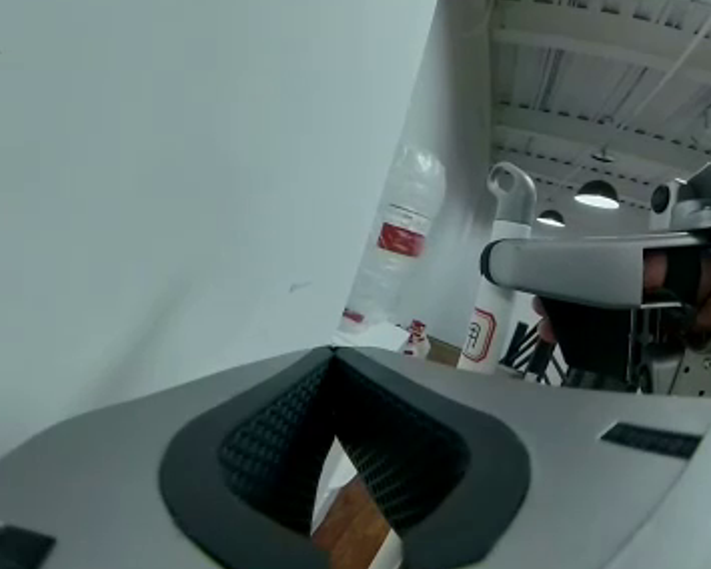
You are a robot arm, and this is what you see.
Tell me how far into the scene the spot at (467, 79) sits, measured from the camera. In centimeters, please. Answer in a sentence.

From the viewpoint of this photo, the spot at (467, 79) is 169cm away.

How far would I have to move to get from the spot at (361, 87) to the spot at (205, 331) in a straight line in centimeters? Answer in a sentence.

The spot at (361, 87) and the spot at (205, 331) sit about 28cm from each other.

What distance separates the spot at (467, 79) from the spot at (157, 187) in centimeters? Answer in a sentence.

As the crow flies, the spot at (467, 79) to the spot at (157, 187) is 223cm.

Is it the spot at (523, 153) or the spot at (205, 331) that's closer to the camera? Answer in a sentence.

Checking the spot at (523, 153) against the spot at (205, 331), the one with less depth is the spot at (205, 331).

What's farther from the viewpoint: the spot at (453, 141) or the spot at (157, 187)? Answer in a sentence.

Depth comparison of the spot at (453, 141) and the spot at (157, 187): the farther is the spot at (453, 141).

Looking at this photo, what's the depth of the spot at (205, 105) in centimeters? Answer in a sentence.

The distance between the lens and the spot at (205, 105) is 14cm.

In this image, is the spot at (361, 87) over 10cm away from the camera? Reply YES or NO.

YES

